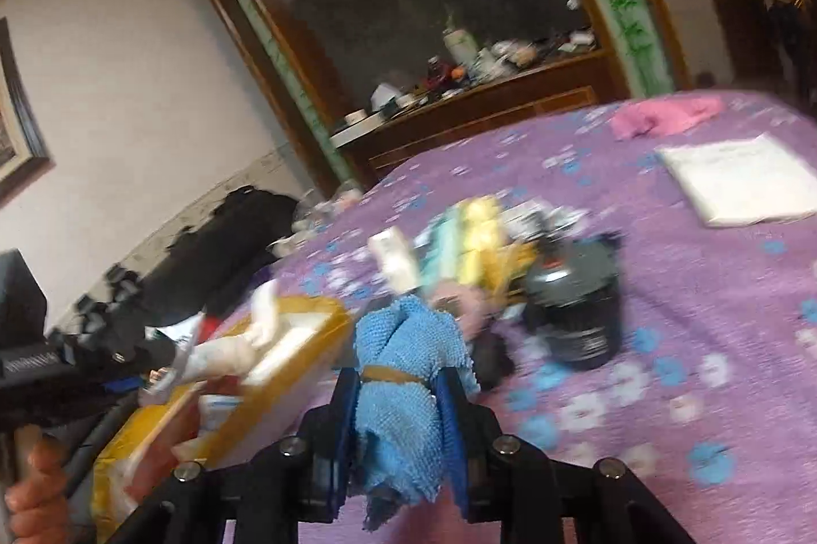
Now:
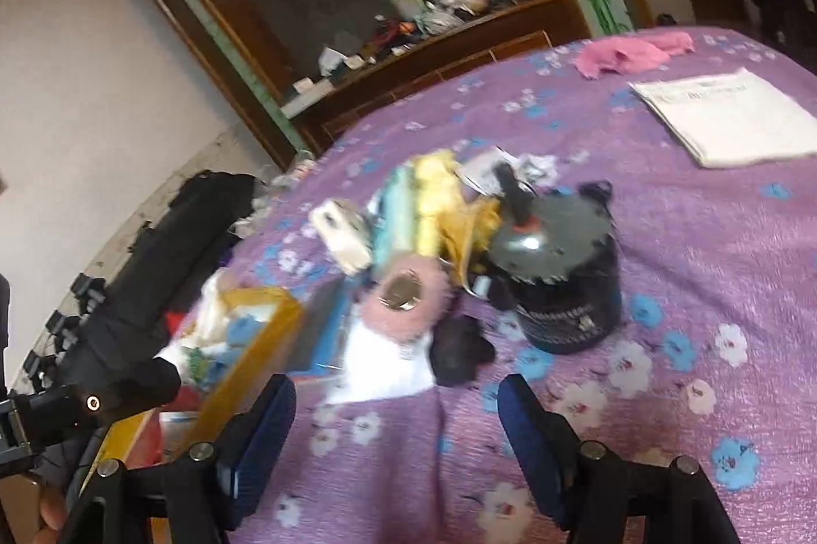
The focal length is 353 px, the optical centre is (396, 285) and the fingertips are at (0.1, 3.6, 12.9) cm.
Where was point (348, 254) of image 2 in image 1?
[399, 277]
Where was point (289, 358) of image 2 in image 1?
[336, 359]
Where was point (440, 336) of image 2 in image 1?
[476, 349]
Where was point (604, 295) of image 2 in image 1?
[612, 325]
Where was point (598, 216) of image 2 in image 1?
[609, 258]
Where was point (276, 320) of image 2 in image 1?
[326, 327]
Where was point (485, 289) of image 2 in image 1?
[518, 313]
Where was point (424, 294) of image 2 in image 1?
[464, 314]
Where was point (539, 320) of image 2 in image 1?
[558, 340]
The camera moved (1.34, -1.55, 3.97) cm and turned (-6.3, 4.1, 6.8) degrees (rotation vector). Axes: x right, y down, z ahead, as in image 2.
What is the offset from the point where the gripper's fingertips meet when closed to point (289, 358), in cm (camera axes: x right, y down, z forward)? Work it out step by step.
In image 1: (336, 359)
Lens distortion: too large to triangulate
Estimated depth ≈ 22.6 cm
Right of the camera ≈ -7.2 cm
Down from the camera ≈ 4.9 cm
From the fingertips = (right, down, depth) - fingertips = (-7.2, 4.9, 22.6) - (0.1, 3.6, 12.9) = (-7.3, 1.3, 9.7) cm
Between the fingers? no
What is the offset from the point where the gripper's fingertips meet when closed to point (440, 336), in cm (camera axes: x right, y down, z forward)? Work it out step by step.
In image 1: (476, 349)
Lens distortion: small
Corrected for the turn = (476, 349) rotated by (6.3, -4.1, -6.8) degrees = (454, 301)
Parallax in y = 301 - 336 = -35 px
Pixels from centre = 301 - 285 = 16 px
Depth = (focal length * move down - pixels from centre * move ahead) / parallax = (353 * (-1.55) - 16 * 3.97) / (-35) = (-547.15 - 63.52) / (-35) = -610.67 / (-35) = 17.4 cm
Right of the camera = (x - centre x) * depth / focal length = (440 - 396) * 17.4 / 353 = 2.2 cm
Down from the camera = (y - centre y) * depth / focal length = (336 - 285) * 17.4 / 353 = 2.5 cm
From the fingertips = (right, down, depth) - fingertips = (2.2, 2.5, 17.4) - (0.1, 3.6, 12.9) = (2.1, -1.1, 4.5) cm
Between the fingers? no
